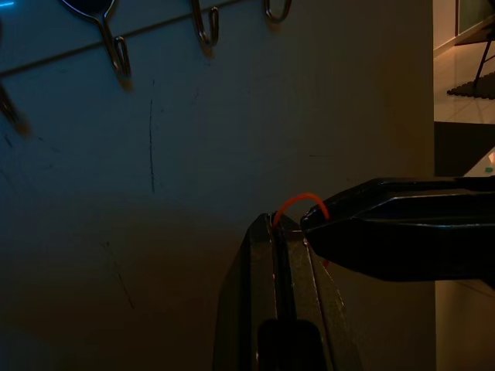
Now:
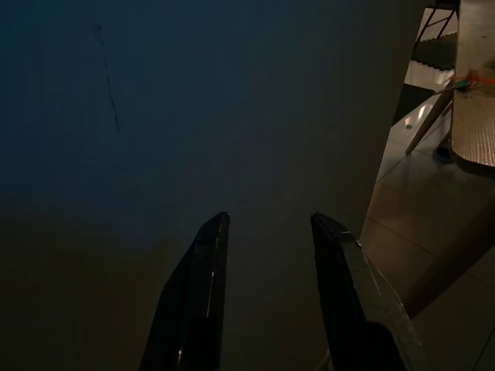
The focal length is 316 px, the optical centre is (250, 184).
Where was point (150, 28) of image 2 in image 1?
[146, 237]
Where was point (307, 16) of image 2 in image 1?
[303, 162]
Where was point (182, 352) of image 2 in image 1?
on the gripper
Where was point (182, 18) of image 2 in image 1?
[175, 217]
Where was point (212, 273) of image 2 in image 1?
on the gripper
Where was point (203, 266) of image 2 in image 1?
on the gripper
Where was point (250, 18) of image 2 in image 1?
[242, 189]
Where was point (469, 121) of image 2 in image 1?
out of view
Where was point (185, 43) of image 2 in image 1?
[181, 234]
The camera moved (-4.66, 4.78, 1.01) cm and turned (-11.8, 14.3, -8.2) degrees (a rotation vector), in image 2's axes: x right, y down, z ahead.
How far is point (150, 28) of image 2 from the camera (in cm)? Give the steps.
Same point in image 1: (146, 237)
Lens distortion: small
Without the rotation = (146, 237) rotated by (11.8, -14.3, 8.2) degrees = (47, 151)
Parallax in y = 151 - 28 = 123 px
Pixels from centre = 151 - 184 = -33 px
Depth = (focal length × move down - pixels from centre × move ahead) / parallax = (316 × 4.78 - (-33) × 1.01) / 123 = (1510.48 - (-33.33)) / 123 = 1543.81 / 123 = 12.6 cm
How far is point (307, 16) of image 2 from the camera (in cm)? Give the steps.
Same point in image 1: (303, 162)
Lens distortion: small
Without the rotation = (303, 162) rotated by (11.8, -14.3, 8.2) degrees = (231, 98)
Parallax in y = 98 - 16 = 82 px
Pixels from centre = 98 - 184 = -86 px
Depth = (focal length × move down - pixels from centre × move ahead) / parallax = (316 × 4.78 - (-86) × 1.01) / 82 = (1510.48 - (-86.86)) / 82 = 1597.34 / 82 = 19.5 cm
